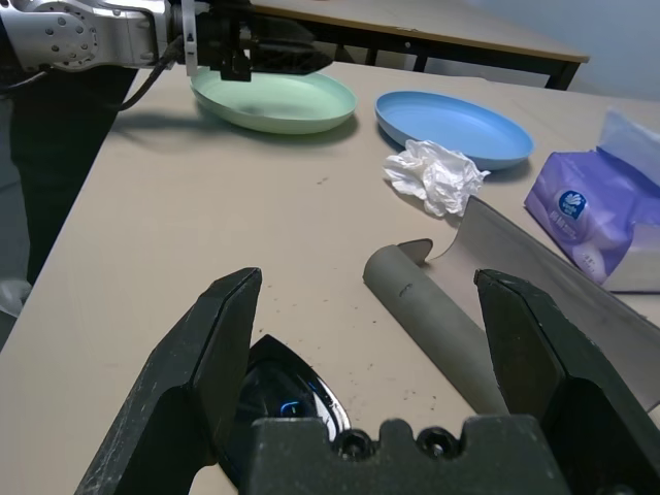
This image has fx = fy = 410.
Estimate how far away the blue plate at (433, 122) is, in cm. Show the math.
Actual size: about 18.7 cm
Opposite edges: (375, 105), (530, 152)
Size in pixels = sqrt((530 - 375)^2 + (152 - 105)^2) = 162 px
Depth = focal length * actual size / size in pixels = 410 * 18.7 / 162 = 47.3 cm
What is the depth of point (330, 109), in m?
0.50
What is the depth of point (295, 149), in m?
0.40
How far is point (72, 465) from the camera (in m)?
0.15
